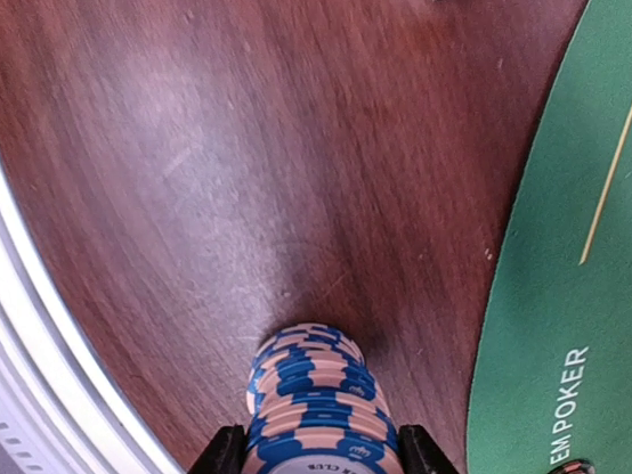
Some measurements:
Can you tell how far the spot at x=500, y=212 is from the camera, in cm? around 12.0 cm
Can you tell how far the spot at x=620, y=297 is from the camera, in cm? around 12.3 cm
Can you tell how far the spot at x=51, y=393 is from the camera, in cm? around 14.9 cm
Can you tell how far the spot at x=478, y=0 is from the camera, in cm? around 10.3 cm
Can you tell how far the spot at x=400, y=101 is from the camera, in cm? around 11.3 cm
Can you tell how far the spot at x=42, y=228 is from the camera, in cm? around 12.9 cm
